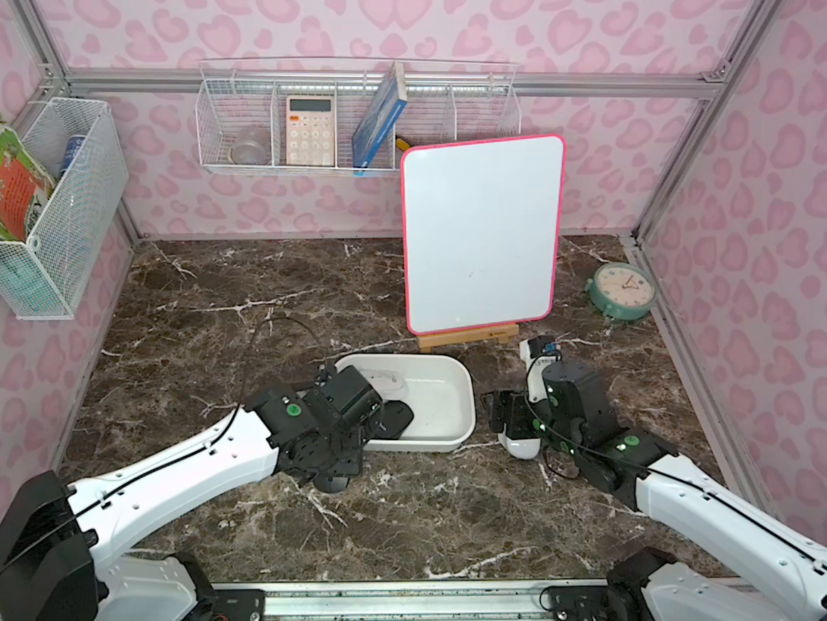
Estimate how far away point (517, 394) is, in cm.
74.7
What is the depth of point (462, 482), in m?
0.874
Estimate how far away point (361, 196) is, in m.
1.188
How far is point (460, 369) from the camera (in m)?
0.934
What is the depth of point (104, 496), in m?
0.438
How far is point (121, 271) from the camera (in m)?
1.233
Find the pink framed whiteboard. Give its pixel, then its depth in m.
(482, 219), 0.906 m
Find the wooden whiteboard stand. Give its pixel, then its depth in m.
(488, 334), 0.998 m
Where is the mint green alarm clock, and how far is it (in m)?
(619, 291), 1.090 m
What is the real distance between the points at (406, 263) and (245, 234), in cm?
49.7
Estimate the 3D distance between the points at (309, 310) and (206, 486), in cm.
63.4
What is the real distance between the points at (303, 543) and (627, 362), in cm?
67.6
